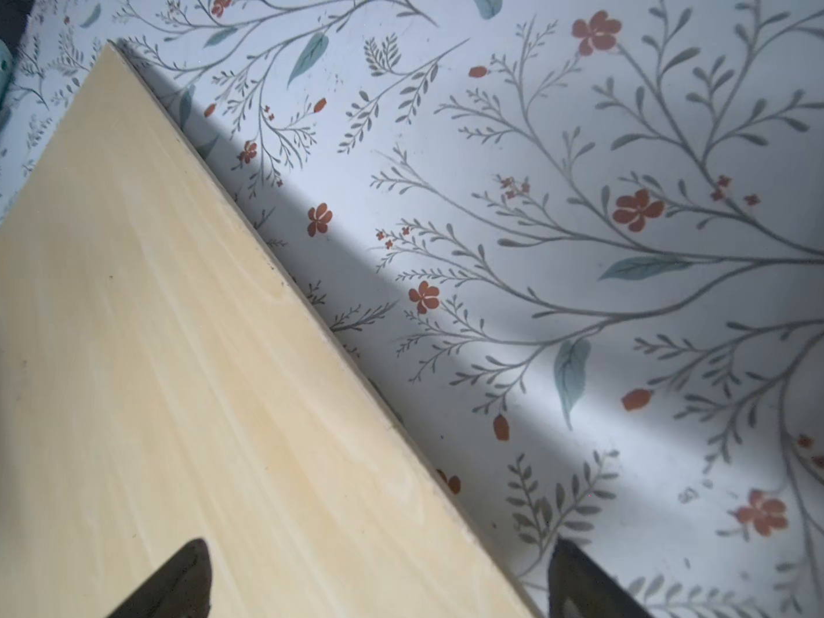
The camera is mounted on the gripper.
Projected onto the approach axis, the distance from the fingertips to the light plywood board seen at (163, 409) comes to 100 millimeters.
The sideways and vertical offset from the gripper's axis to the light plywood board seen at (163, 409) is 114 millimeters to the left and 30 millimeters down.
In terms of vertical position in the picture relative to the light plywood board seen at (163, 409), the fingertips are further down.
